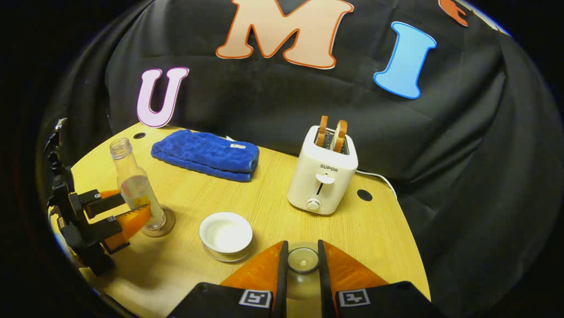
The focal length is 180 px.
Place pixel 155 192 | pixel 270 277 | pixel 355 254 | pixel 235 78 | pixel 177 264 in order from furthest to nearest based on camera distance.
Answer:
pixel 235 78
pixel 155 192
pixel 355 254
pixel 177 264
pixel 270 277

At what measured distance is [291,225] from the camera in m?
0.362

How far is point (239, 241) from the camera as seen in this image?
10.24 inches

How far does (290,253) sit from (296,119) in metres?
0.507

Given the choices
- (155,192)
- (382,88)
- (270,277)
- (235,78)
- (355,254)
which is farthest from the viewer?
(235,78)

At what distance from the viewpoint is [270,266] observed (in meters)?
0.098

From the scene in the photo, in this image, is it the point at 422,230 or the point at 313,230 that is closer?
the point at 313,230

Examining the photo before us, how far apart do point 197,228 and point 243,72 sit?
0.522 meters

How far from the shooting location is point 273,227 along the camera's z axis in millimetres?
351

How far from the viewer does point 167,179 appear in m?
0.418

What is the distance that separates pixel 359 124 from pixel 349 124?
0.112 ft

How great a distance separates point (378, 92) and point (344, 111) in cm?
13.2

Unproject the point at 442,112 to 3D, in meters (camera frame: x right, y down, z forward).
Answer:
(0.515, -0.188, 0.382)

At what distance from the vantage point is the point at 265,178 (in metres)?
0.508

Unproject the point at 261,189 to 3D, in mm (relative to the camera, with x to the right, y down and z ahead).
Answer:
(-56, 90, 459)

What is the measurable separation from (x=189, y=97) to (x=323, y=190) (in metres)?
0.611

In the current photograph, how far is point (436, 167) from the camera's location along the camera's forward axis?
464 mm

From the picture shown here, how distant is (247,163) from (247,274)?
1.285 ft

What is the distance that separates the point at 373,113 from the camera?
483 mm

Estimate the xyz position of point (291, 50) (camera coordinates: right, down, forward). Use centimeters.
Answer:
(1.6, -36.8, 43.7)

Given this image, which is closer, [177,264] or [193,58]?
[177,264]

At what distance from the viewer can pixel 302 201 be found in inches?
15.36
